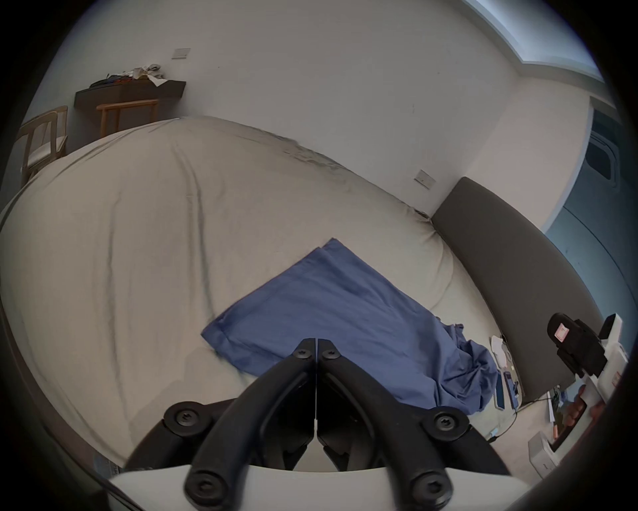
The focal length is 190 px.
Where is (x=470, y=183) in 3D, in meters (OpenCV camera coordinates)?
(1.131, -0.545, 1.048)

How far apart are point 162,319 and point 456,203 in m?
1.658

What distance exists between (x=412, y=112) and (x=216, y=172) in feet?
4.261

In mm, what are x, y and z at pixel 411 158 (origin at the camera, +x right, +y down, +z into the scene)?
(678, -718, 1163)

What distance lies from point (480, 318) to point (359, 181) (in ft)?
3.298

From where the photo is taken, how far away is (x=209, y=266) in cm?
24.5

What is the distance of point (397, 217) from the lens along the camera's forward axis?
91.5cm

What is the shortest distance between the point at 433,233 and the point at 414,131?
736 mm

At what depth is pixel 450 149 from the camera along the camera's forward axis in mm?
1068

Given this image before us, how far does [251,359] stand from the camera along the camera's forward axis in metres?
0.185

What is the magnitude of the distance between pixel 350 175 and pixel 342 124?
1.228ft

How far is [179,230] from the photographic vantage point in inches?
10.15

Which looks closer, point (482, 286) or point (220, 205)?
point (220, 205)

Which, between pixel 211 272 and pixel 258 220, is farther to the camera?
pixel 258 220

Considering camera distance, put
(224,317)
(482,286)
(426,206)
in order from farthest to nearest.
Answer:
1. (426,206)
2. (482,286)
3. (224,317)

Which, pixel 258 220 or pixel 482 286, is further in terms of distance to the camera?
pixel 482 286

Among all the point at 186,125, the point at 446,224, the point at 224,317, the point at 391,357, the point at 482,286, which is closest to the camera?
the point at 224,317

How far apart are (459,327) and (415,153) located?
123.6cm

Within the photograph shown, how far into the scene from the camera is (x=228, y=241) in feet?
0.972

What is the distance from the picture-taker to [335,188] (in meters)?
0.771

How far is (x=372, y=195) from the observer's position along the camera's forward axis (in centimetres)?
99.6

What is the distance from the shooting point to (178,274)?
211 millimetres

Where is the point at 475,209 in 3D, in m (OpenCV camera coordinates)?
(1.057, -0.319, 0.976)
